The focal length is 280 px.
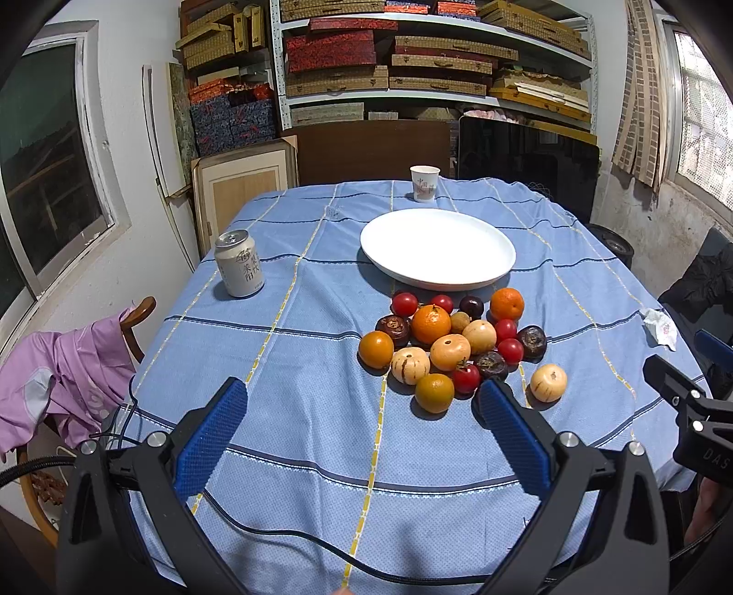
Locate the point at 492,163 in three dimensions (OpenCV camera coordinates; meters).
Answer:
(0.698, -0.742, 1.265)

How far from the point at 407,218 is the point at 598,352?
41.3 cm

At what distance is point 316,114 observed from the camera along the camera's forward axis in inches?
49.92

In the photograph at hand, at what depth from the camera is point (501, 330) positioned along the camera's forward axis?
305mm

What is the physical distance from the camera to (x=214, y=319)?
0.369 meters

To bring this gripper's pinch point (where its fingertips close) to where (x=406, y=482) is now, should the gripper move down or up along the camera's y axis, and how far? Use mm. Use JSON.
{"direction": "down", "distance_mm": 117}

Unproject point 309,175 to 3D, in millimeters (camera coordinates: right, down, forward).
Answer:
(-287, -688, 1403)

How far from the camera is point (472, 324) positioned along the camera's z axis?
299 millimetres

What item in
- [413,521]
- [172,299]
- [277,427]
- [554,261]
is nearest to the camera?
[413,521]

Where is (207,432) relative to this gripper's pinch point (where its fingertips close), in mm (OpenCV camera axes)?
(-48, 6, -58)

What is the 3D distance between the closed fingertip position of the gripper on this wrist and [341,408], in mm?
149

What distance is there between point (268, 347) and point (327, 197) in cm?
50.6

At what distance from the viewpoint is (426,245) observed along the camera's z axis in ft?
1.585

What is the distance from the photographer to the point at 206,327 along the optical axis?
35.6 cm

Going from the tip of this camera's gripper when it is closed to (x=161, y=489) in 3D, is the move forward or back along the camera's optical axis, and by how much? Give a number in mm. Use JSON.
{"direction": "back", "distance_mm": 88}

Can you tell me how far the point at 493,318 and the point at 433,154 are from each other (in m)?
1.301

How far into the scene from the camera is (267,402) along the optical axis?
0.268m

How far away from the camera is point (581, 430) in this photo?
202 millimetres

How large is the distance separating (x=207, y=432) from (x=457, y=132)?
5.309ft

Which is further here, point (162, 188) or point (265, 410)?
point (162, 188)

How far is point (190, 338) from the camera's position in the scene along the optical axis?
0.339 meters

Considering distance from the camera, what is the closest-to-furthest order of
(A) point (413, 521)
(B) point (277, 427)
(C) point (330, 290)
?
(A) point (413, 521)
(B) point (277, 427)
(C) point (330, 290)

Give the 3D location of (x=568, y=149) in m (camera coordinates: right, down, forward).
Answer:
(1.216, -0.899, 1.143)

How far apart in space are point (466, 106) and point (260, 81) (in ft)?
4.651

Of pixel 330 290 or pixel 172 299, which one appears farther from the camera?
pixel 172 299

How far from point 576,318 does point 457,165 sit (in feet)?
4.155

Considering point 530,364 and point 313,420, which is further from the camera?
point 530,364
